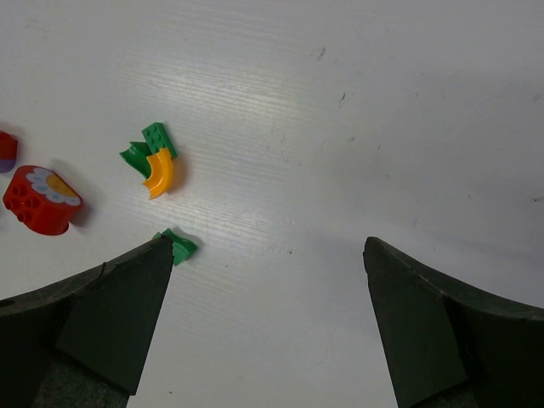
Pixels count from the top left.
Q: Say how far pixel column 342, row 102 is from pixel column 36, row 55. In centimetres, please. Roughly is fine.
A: About 28 cm.
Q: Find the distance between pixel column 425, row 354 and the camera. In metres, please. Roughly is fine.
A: About 0.09 m.
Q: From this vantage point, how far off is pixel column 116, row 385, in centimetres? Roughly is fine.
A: About 10 cm.
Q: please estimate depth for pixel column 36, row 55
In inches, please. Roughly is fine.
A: About 12 in.
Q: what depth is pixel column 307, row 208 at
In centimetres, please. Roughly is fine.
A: About 26 cm.
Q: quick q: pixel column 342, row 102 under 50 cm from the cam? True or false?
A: True.
